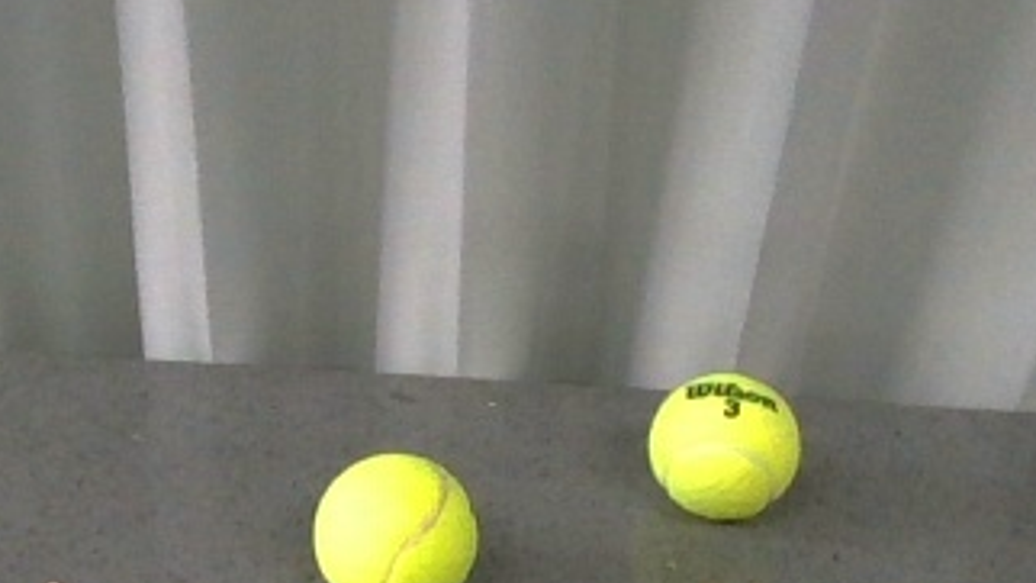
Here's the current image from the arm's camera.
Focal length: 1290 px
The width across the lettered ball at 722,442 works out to 65 millimetres.
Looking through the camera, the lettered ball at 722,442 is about 570 millimetres away.
